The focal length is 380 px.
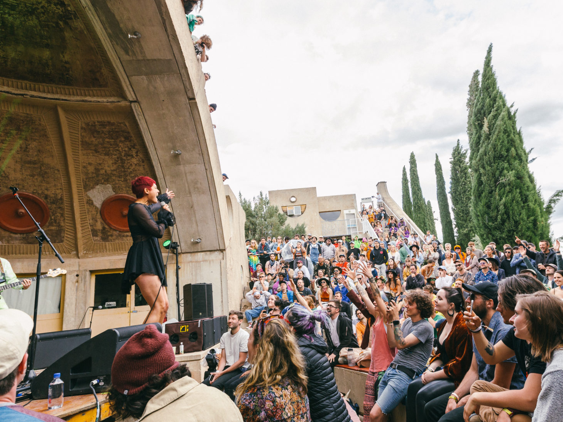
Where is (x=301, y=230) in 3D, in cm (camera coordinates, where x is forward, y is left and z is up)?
(3026, -170, -160)

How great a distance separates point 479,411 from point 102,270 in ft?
33.0

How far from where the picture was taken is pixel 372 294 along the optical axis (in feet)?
16.0

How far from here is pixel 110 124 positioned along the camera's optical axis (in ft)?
32.5

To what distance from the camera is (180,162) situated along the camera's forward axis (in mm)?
9977

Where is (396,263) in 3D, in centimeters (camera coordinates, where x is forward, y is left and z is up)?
(1218, -377, -173)

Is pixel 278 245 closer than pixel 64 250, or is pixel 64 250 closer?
pixel 64 250

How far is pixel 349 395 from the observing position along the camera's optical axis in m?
6.24

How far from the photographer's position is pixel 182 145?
9.80 meters

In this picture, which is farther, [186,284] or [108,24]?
[186,284]

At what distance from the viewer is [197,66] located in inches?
372

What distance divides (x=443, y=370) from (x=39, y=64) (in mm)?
10258

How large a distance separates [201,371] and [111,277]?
17.2ft

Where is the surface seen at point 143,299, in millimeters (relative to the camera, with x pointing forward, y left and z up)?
(10693, 3714, -2432)

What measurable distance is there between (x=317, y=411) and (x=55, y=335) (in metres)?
3.11

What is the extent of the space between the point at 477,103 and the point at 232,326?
63.8ft

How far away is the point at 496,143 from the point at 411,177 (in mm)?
20313

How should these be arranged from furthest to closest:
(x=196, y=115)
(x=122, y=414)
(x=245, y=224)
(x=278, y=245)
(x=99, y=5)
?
(x=245, y=224) → (x=278, y=245) → (x=196, y=115) → (x=99, y=5) → (x=122, y=414)

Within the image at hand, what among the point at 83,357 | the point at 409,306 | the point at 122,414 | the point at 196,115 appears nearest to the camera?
the point at 122,414

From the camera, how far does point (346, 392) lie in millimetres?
6289

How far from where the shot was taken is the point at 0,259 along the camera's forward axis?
585 cm

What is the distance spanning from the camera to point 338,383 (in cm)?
666

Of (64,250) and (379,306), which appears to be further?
(64,250)
